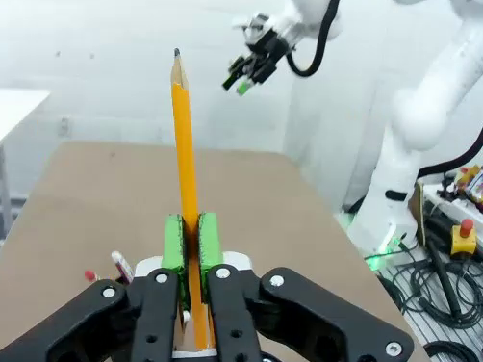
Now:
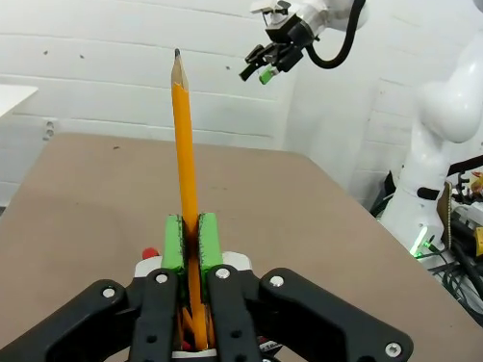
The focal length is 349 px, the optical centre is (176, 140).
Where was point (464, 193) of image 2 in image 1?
[449, 189]
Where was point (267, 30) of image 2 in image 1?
[247, 44]
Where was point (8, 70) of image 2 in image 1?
[23, 72]
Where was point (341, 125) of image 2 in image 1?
[342, 116]
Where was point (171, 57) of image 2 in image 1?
[176, 55]
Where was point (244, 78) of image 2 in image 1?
[227, 88]
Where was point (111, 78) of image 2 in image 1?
[119, 77]
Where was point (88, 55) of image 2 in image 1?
[98, 55]
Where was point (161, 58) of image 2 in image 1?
[166, 55]
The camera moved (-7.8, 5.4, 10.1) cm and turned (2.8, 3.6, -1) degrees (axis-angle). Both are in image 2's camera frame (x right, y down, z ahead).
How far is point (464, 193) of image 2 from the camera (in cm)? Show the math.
In image 1: (449, 189)
Lens distortion: too large to triangulate
Depth ≈ 83.1 cm
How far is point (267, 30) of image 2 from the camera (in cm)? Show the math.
In image 1: (247, 44)
Lens distortion: too large to triangulate
Depth ≈ 71.2 cm
